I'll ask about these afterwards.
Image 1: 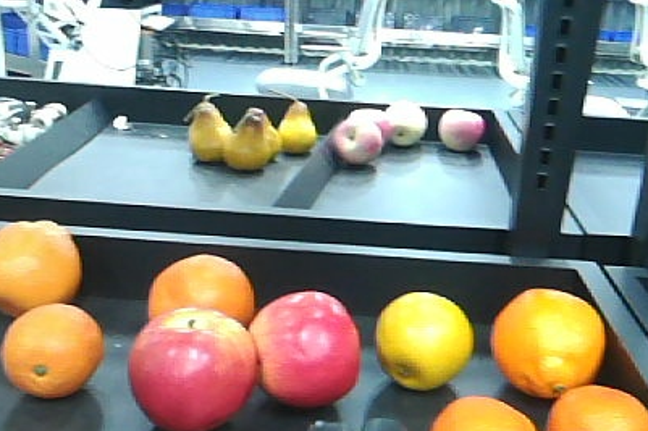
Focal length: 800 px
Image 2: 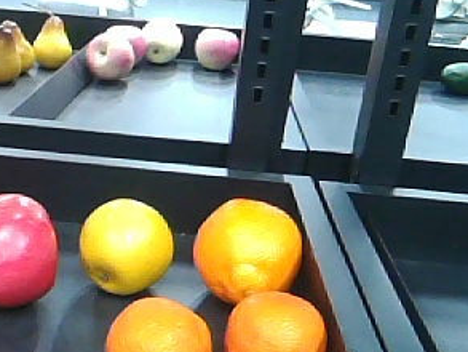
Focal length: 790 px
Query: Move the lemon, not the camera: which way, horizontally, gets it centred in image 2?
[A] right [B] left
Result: A
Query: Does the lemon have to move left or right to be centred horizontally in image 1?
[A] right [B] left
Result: B
